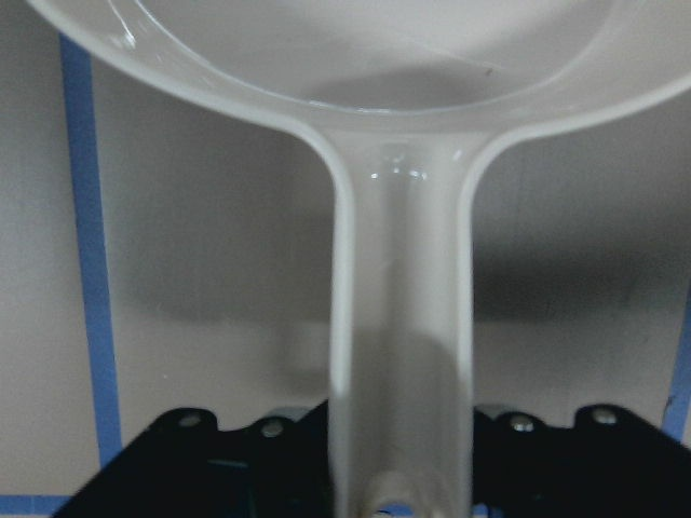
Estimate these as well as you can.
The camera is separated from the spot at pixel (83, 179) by 18 cm.
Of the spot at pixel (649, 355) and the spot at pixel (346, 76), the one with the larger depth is the spot at pixel (649, 355).
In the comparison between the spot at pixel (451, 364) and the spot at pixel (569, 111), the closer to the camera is the spot at pixel (451, 364).
